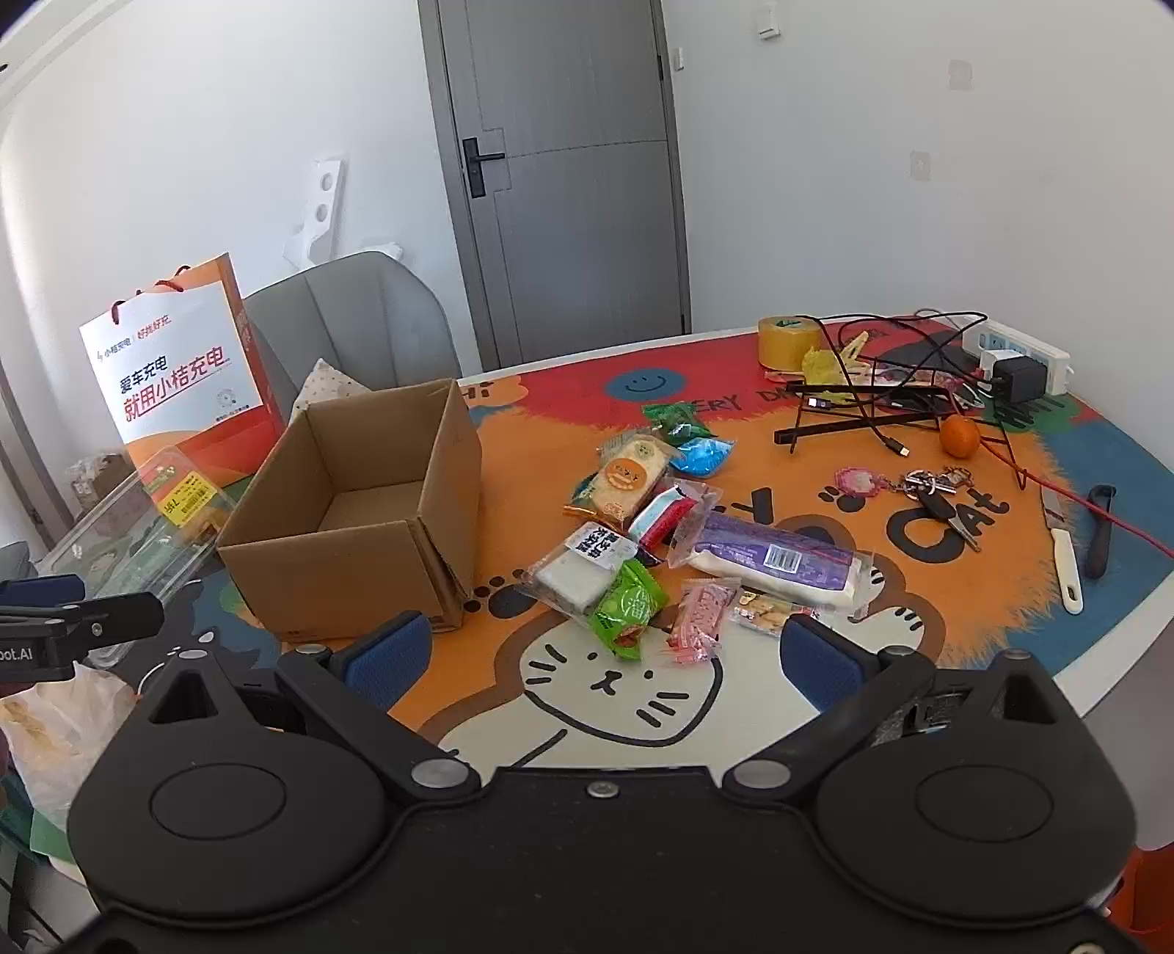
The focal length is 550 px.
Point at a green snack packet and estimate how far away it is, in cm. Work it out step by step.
Position in the image: (633, 597)
Opposite edges: (604, 595), (649, 622)
Size in pixels = sqrt((649 - 604)^2 + (622 - 595)^2) = 52 px
True size: about 3.2 cm
Depth = focal length * true size / size in pixels = 550 * 3.2 / 52 = 33.8 cm
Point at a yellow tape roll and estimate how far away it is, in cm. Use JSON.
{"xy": [784, 339], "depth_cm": 61.3}
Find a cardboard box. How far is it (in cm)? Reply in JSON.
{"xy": [320, 571], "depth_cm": 31.1}
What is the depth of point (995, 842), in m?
0.036
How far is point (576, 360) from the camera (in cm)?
73.1
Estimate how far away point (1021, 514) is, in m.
0.375
